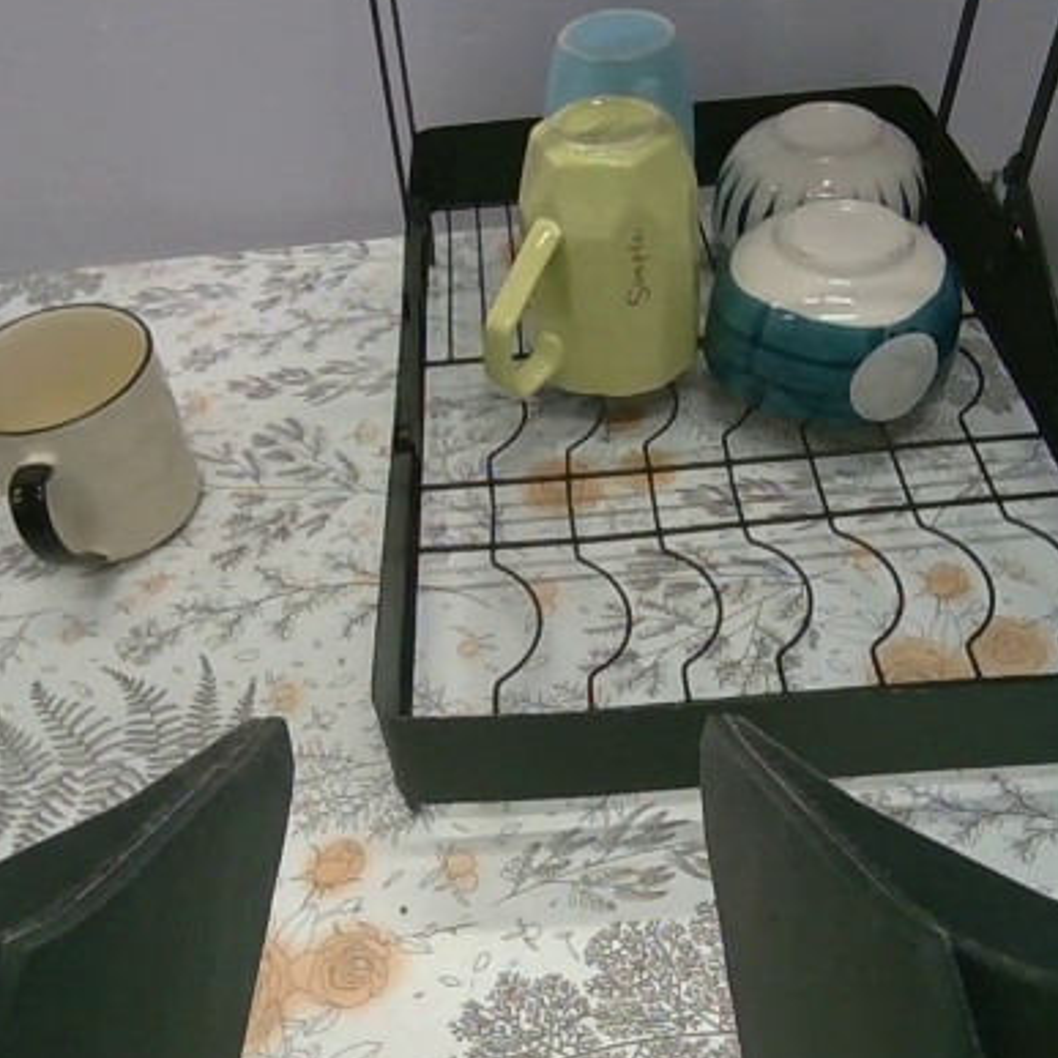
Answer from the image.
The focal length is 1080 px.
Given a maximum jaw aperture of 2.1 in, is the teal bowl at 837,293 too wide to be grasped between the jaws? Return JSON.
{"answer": true}

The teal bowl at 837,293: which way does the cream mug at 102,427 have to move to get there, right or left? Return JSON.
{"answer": "right"}

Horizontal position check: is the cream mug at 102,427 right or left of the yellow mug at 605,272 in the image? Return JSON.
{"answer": "left"}

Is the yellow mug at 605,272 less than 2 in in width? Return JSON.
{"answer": false}

